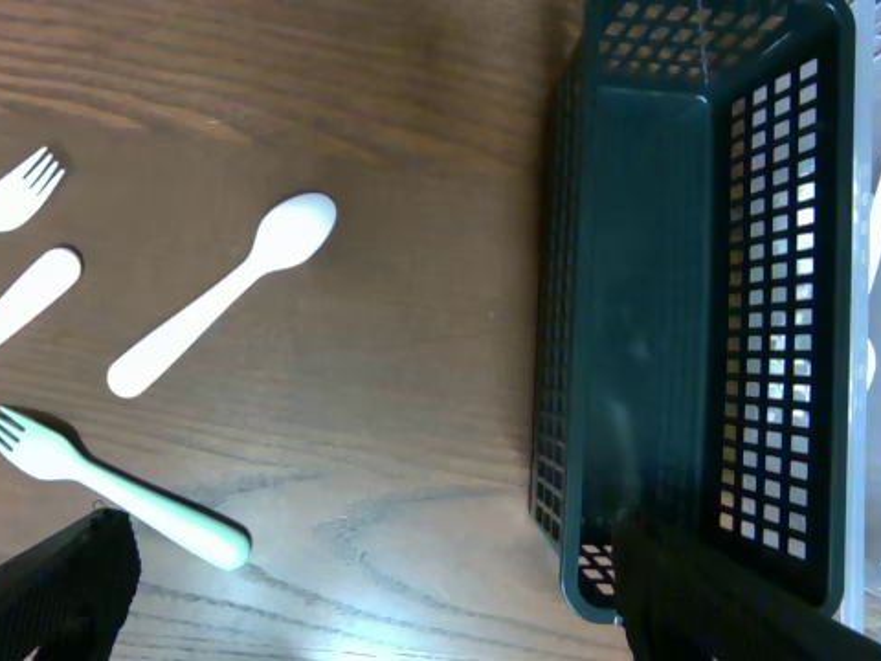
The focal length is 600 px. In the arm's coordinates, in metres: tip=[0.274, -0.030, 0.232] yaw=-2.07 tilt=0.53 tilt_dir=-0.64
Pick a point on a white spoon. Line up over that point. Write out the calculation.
White spoon: pixel (294, 230)
Where the gripper would land: (328, 418)
Error right in the picture ≈ -0.021 m
Error up in the picture ≈ 0.105 m
Picture right, in the arm's axes = (cos(yaw), sin(yaw)) = (cos(-2.07), sin(-2.07)) = (-0.479, -0.878)
Picture up, in the arm's axes = (-sin(yaw), cos(yaw)) = (0.878, -0.479)
Move = error right × picture right + error up × picture up = -0.021 × (-0.479, -0.878) + 0.105 × (0.878, -0.479) = (0.102, -0.032) m
Target = tip + move = (0.274, -0.030) + (0.102, -0.032) = (0.376, -0.062) m
Length of the move = √(0.102² + (-0.032)²) = 0.107 m
Lined up to begin with (within 0.02 m)? 0.107 ≥ 0.02, so no
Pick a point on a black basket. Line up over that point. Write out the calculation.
Black basket: pixel (694, 342)
Where the gripper would land: (328, 418)
Error right in the picture ≈ 0.215 m
Error up in the picture ≈ 0.045 m
Picture right, in the arm's axes = (cos(yaw), sin(yaw)) = (cos(-2.07), sin(-2.07)) = (-0.479, -0.878)
Picture up, in the arm's axes = (-sin(yaw), cos(yaw)) = (0.878, -0.479)
Move = error right × picture right + error up × picture up = 0.215 × (-0.479, -0.878) + 0.045 × (0.878, -0.479) = (-0.063, -0.210) m
Target = tip + move = (0.274, -0.030) + (-0.063, -0.210) = (0.211, -0.240) m
Length of the move = √((-0.063)² + (-0.210)²) = 0.219 m
Lined up to begin with (within 0.02 m)? 0.219 ≥ 0.02, so no
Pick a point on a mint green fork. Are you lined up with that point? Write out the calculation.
Mint green fork: pixel (41, 452)
Where the gripper would land: (328, 418)
Error right in the picture ≈ -0.154 m
Error up in the picture ≈ -0.019 m
Picture right, in the arm's axes = (cos(yaw), sin(yaw)) = (cos(-2.07), sin(-2.07)) = (-0.479, -0.878)
Picture up, in the arm's axes = (-sin(yaw), cos(yaw)) = (0.878, -0.479)
Move = error right × picture right + error up × picture up = -0.154 × (-0.479, -0.878) + (-0.019) × (0.878, -0.479) = (0.057, 0.144) m
Target = tip + move = (0.274, -0.030) + (0.057, 0.144) = (0.331, 0.114) m
Length of the move = √(0.057² + 0.144²) = 0.155 m
Lined up (within 0.02 m)? 0.155 ≥ 0.02, so no
